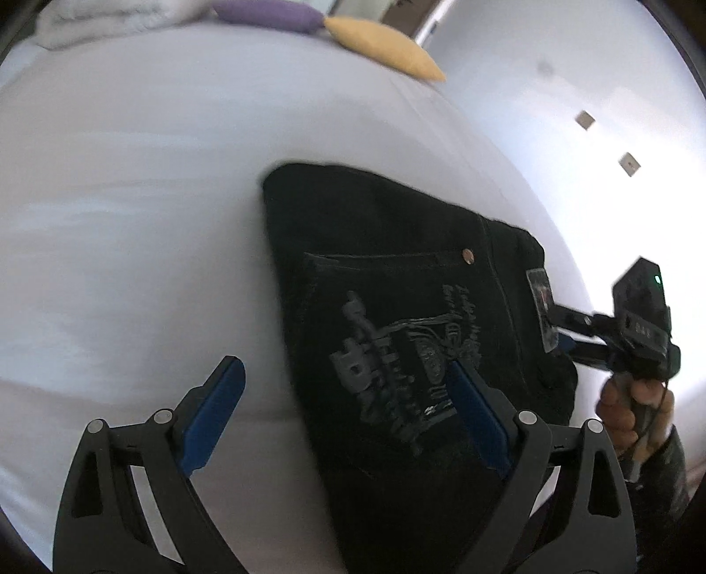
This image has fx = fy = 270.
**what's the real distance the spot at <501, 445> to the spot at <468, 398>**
~2.8 cm

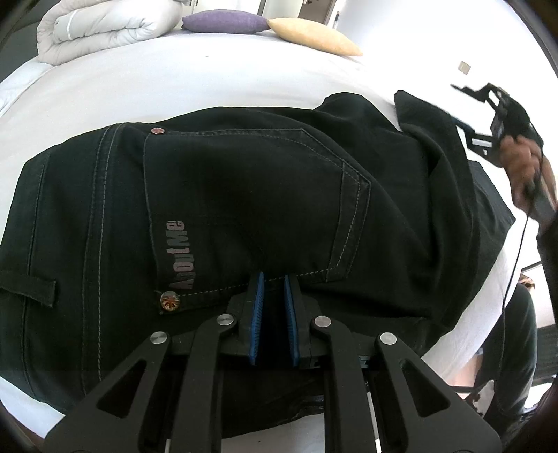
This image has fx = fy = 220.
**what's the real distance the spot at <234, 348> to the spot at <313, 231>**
~8.6 cm

